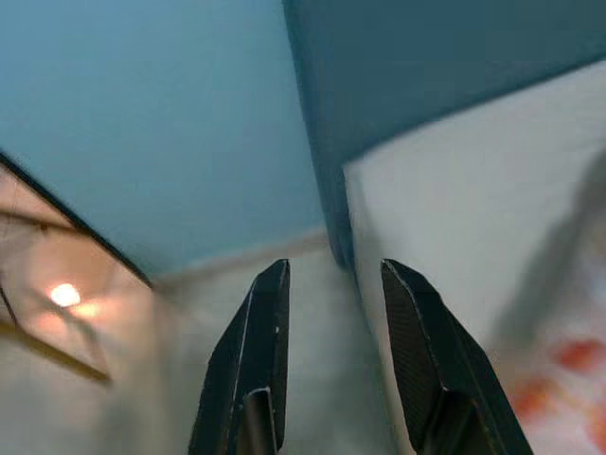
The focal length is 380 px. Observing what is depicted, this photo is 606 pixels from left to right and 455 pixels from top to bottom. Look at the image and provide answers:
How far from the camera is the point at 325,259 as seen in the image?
92.5 cm

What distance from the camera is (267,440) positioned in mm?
70

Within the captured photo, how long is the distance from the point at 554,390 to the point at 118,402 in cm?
87.3

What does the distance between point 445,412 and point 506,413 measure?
10mm

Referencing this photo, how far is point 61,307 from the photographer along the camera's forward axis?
3.156 ft

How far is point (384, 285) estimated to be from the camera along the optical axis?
10.7 centimetres

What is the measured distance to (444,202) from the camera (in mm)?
427

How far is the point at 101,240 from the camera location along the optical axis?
79.5cm

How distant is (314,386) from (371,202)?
51.6cm

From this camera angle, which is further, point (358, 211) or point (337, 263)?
point (337, 263)

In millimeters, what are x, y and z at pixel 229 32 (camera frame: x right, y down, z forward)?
(-89, -229, 461)

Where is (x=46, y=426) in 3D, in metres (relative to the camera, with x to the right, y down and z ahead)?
(-0.552, 0.436, 0.825)

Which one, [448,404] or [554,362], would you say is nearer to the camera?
[448,404]

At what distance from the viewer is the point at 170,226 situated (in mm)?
807

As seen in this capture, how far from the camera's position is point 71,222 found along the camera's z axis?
0.746 meters

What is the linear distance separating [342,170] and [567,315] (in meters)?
0.384

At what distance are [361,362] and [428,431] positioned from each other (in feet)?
2.604

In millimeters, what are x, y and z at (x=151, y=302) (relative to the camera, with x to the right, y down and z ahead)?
(-371, 194, 934)

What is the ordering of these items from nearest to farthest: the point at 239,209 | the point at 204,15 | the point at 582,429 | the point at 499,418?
the point at 499,418 < the point at 582,429 < the point at 204,15 < the point at 239,209

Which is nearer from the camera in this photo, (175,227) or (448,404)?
(448,404)

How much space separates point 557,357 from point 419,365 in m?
0.183

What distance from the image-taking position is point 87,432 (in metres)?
0.807

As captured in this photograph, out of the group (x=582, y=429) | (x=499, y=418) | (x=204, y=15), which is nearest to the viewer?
(x=499, y=418)
